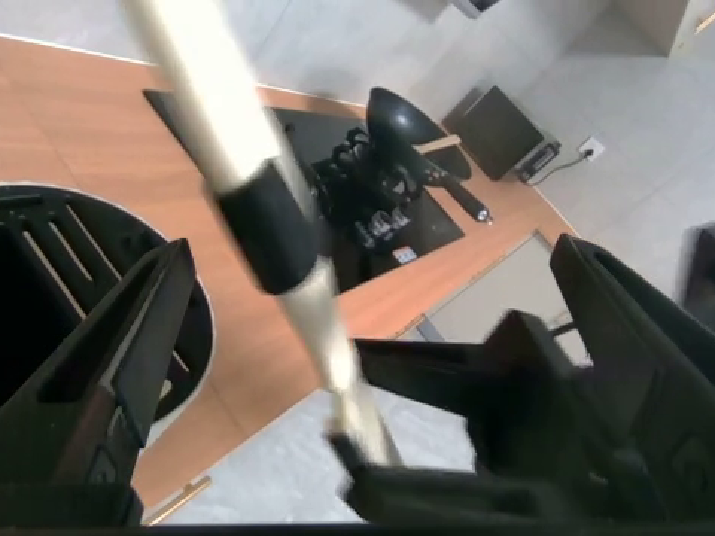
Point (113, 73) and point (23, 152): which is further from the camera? point (113, 73)
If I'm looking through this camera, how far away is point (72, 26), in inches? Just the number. 26.7
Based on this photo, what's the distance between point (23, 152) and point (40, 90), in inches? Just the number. 5.4
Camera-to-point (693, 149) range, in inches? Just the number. 69.0
